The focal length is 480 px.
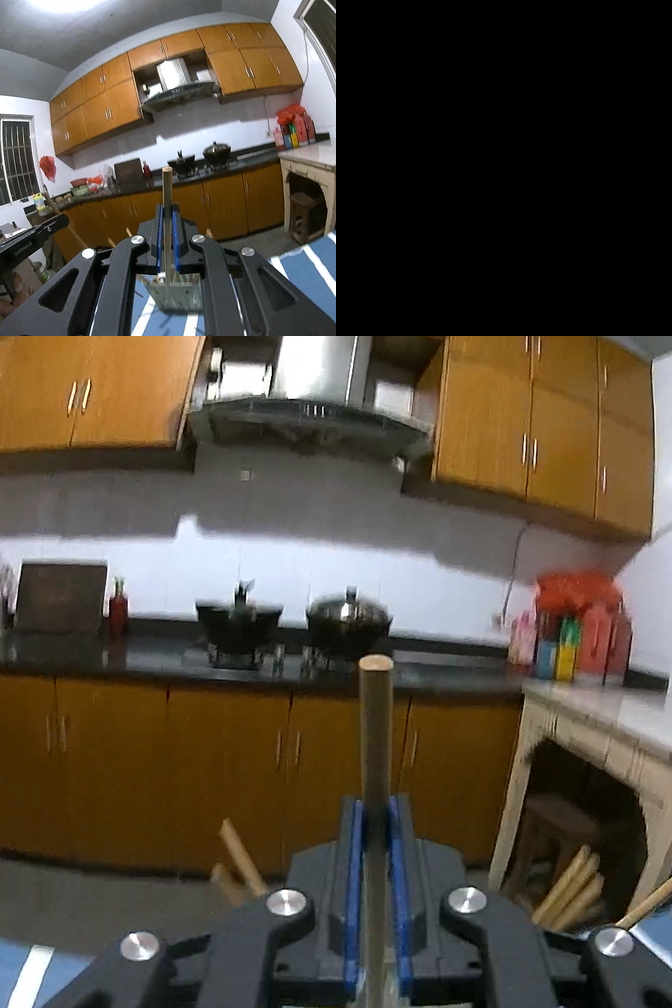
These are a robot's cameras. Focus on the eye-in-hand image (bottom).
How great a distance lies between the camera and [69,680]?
4.235 ft

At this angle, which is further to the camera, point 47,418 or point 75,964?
point 47,418

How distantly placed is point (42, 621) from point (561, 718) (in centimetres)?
195.3

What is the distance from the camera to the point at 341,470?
1.866 m

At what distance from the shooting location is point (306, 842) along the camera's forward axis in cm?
153.2

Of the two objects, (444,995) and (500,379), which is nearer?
(444,995)

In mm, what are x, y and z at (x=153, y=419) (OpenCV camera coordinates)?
(-636, -856, 1371)

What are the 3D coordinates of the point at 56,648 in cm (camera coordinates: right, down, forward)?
(-98.4, -8.9, 146.6)

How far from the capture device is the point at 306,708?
56.64 inches

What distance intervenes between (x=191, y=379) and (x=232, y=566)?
771mm

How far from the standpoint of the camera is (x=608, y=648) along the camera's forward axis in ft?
5.988

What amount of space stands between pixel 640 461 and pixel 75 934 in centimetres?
284.4

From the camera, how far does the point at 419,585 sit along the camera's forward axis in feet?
6.564

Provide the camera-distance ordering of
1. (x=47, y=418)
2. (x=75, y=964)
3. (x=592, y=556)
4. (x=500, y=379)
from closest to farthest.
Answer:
(x=75, y=964)
(x=47, y=418)
(x=500, y=379)
(x=592, y=556)

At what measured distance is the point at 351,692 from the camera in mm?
1455

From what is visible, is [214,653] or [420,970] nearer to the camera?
[420,970]

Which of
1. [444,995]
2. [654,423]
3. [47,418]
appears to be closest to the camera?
[444,995]

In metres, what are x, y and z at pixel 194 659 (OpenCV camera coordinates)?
(-0.463, -0.044, 1.509)

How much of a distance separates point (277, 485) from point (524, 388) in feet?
3.550

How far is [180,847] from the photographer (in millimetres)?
1462

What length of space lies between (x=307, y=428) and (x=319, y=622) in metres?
0.698

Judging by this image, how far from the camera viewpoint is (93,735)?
4.378ft

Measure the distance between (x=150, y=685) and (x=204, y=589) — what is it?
0.633 metres
